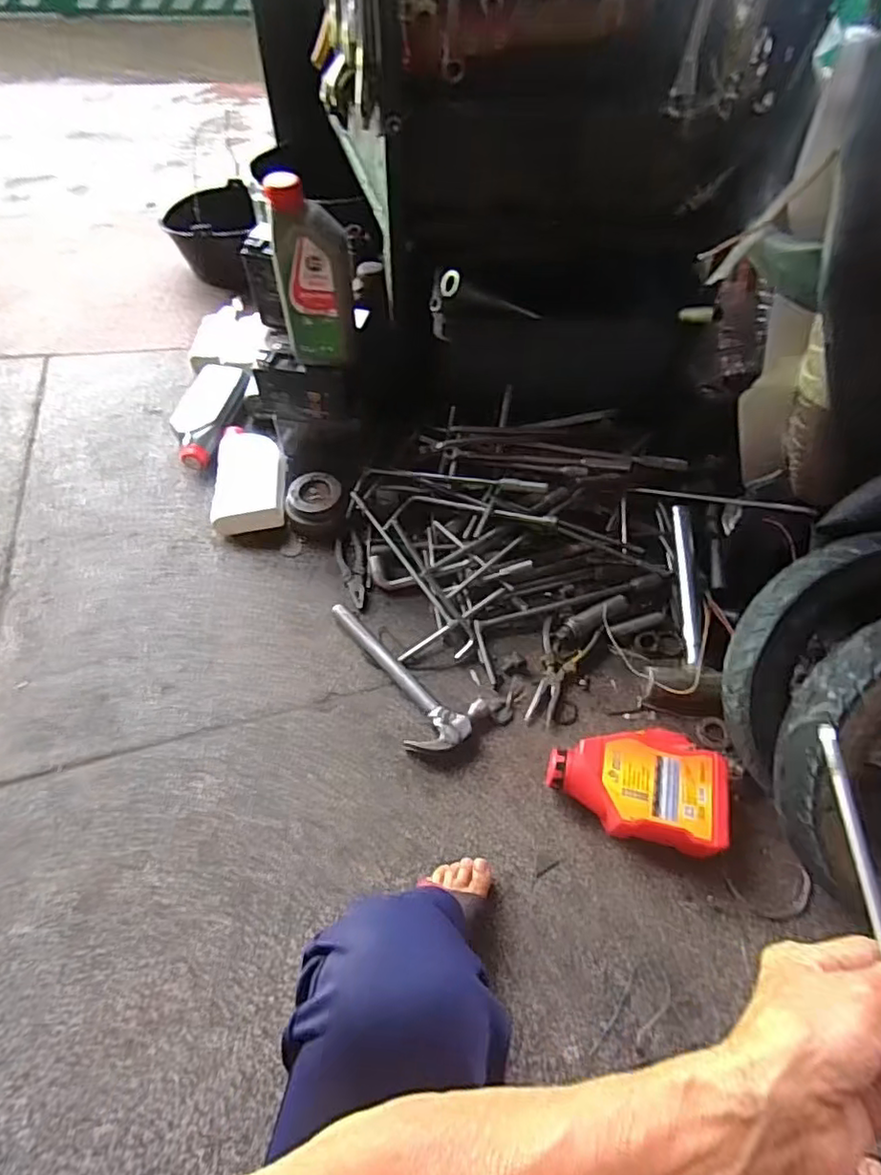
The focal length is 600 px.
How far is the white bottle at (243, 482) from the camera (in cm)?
104.9
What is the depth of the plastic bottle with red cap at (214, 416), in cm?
111.4
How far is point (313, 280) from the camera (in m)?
0.78
